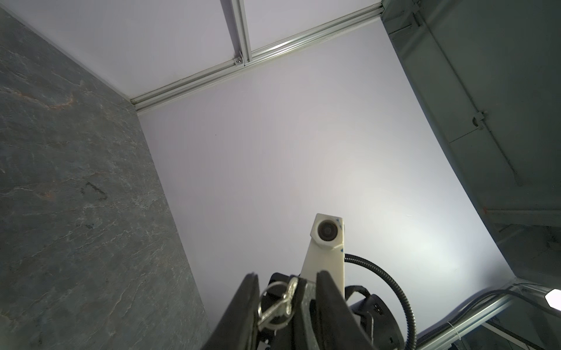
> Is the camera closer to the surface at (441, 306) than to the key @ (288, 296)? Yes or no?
No
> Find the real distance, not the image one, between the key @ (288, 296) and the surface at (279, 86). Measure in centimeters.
Around 69.0 centimeters.
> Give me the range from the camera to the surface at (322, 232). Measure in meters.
Estimated at 0.220 meters.
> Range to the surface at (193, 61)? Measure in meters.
I'd estimate 0.617 meters.
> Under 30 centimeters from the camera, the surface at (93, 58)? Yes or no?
No
